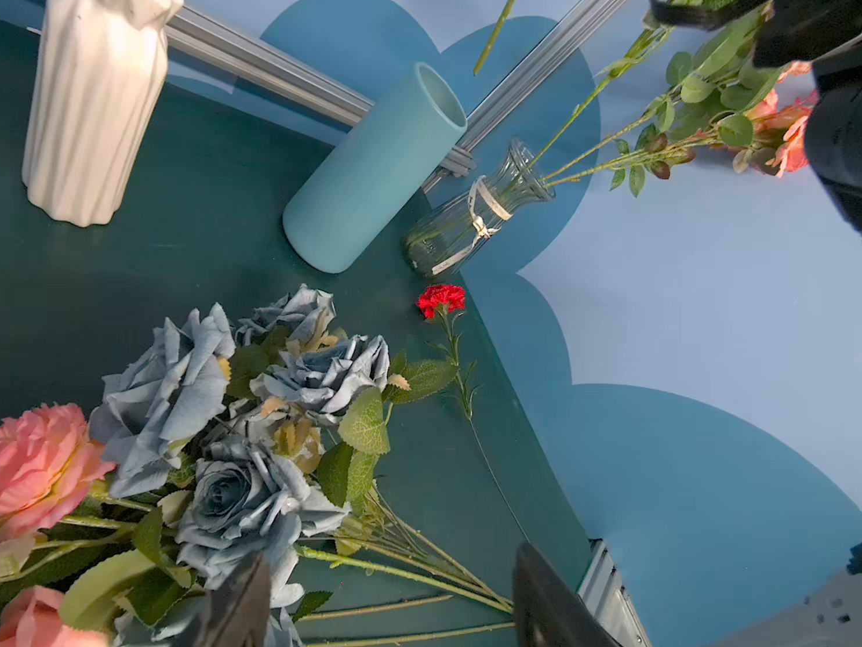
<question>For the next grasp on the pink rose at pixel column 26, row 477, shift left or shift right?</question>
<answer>left</answer>
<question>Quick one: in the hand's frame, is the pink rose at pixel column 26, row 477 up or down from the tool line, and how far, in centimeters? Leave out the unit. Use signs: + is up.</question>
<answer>-4.5</answer>
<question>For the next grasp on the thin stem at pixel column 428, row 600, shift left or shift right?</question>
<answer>right</answer>
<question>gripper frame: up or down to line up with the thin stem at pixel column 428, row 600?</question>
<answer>down</answer>
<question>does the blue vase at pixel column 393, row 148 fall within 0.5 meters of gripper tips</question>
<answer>Yep</answer>
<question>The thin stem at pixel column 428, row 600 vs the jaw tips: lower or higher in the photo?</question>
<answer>Lower</answer>
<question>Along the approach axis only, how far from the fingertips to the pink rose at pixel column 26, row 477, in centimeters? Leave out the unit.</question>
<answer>6.5</answer>
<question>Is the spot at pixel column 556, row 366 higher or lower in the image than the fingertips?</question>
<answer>Higher</answer>
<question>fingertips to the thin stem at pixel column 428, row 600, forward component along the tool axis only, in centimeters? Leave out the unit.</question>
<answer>16.2</answer>
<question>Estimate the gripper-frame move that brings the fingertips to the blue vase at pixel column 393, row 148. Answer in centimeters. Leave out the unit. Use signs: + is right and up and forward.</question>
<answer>[0.2, 6.6, 31.8]</answer>
